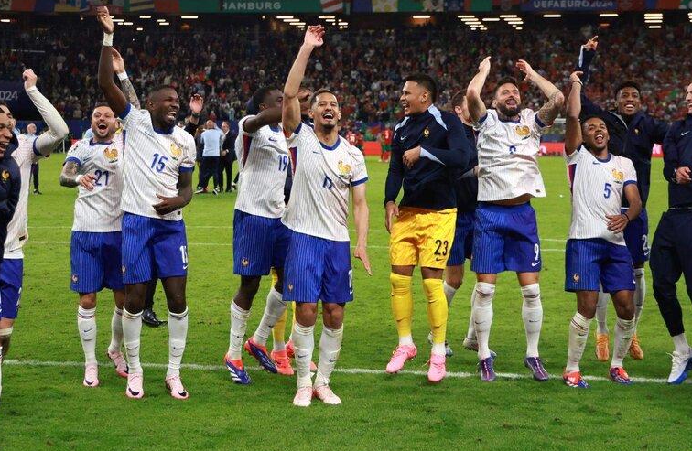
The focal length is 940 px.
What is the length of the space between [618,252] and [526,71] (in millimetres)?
1753

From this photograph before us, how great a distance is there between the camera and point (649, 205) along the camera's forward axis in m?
21.9

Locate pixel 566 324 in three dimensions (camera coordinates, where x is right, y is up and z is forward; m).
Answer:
(2.43, -1.09, 10.38)

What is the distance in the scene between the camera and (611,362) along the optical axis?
8.22 metres

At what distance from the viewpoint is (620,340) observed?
315 inches

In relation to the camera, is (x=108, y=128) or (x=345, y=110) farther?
(x=345, y=110)

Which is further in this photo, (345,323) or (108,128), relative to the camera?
(345,323)

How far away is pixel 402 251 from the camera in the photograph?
8.17 meters

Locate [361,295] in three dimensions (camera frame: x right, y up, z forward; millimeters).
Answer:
(196, -893, 12140)

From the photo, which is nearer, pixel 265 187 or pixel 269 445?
pixel 269 445

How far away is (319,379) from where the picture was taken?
24.4 feet

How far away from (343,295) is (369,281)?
5856 millimetres

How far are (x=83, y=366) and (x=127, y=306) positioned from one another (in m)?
1.35

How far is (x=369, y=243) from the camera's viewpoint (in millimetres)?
16382

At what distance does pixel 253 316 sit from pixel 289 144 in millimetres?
3748

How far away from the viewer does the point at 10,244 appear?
23.5 ft

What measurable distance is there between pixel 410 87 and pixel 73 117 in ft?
144

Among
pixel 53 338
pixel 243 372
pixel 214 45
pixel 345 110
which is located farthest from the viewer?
pixel 214 45

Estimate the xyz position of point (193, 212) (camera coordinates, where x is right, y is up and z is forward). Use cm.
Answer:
(-342, 29, 2132)

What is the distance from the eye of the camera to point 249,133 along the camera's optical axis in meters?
8.01

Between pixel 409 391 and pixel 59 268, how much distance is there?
25.9 ft

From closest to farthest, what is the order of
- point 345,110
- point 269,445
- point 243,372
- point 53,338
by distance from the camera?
point 269,445
point 243,372
point 53,338
point 345,110

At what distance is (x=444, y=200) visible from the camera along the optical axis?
26.7ft
